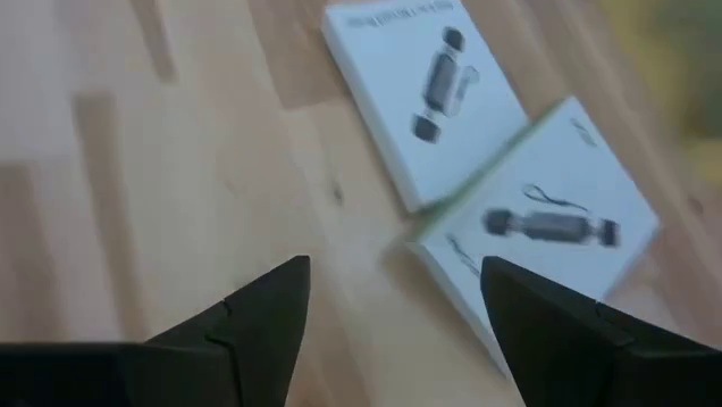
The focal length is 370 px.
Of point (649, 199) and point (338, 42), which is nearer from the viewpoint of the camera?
point (338, 42)

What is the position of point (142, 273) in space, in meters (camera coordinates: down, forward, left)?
(0.028, 0.148, 0.088)

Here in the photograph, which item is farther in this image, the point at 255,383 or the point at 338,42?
the point at 338,42

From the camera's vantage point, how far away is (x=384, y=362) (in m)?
0.159

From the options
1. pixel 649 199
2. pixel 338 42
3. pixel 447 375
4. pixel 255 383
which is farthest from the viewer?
pixel 649 199

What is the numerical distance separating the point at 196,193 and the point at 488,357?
0.152 metres

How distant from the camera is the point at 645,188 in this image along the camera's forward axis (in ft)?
0.746

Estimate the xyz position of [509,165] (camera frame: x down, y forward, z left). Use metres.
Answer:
(-0.017, 0.167, -0.067)

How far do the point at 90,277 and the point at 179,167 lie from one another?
2.19 inches

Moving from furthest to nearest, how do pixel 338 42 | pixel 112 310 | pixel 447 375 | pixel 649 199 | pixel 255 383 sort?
pixel 649 199 > pixel 338 42 > pixel 447 375 > pixel 112 310 > pixel 255 383

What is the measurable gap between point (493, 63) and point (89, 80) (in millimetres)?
202

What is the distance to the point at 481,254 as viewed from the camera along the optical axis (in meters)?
0.156

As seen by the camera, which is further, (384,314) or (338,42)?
(338,42)

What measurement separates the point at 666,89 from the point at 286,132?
0.835ft

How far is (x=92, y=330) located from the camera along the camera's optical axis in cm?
13.8

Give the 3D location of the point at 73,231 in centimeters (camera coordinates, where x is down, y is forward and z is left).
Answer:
(1.1, 14.6, 11.5)

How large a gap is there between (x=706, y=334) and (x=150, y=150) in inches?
12.02

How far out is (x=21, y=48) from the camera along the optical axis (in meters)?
0.164

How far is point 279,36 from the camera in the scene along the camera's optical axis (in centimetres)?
19.8

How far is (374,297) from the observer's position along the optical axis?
0.167 m

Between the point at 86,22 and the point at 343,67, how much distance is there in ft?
0.405

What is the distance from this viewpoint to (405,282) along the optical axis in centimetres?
17.2

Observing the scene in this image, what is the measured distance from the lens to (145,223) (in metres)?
0.154
